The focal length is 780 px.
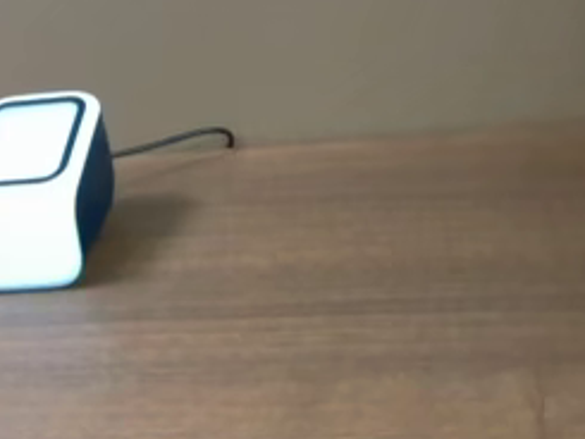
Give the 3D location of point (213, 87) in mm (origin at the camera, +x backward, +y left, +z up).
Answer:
(-619, 63, 107)

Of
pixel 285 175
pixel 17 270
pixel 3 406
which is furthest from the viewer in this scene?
pixel 285 175

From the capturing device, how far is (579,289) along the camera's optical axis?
423mm

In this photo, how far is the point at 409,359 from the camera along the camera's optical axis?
0.391 meters

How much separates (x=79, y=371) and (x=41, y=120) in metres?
0.187

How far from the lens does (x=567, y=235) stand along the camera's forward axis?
471 millimetres

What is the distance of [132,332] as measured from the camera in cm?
43.8

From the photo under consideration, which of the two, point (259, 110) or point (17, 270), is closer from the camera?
point (17, 270)

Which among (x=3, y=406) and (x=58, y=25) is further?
(x=58, y=25)

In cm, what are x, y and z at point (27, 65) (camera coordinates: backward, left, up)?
(-62.2, 21.4, 12.5)

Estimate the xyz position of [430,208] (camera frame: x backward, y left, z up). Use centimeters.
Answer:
(-51.7, -9.3, 0.8)

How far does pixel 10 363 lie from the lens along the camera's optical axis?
42.8 centimetres

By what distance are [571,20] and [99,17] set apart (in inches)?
14.26

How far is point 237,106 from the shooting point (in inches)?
24.65

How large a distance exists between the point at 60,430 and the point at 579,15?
454mm

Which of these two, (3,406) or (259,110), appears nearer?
(3,406)

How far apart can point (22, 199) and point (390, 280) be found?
22.4 cm

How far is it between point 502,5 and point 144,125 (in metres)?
0.301

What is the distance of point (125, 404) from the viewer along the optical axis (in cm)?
38.8

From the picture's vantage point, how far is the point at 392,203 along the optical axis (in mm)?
530

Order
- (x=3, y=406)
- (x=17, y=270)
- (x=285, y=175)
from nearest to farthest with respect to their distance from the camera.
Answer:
1. (x=3, y=406)
2. (x=17, y=270)
3. (x=285, y=175)

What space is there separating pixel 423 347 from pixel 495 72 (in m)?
0.282

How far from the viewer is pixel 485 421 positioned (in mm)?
348
